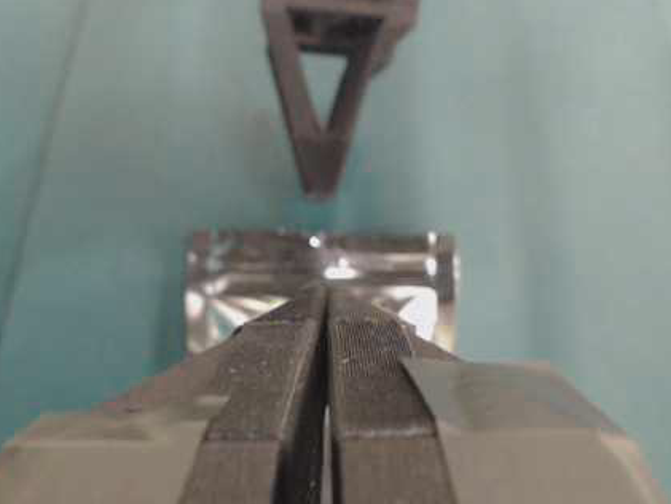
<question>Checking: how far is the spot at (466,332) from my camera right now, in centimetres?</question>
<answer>40.7</answer>
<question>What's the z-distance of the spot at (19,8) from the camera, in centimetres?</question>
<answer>57.6</answer>
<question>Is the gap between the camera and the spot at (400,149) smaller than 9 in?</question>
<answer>No</answer>
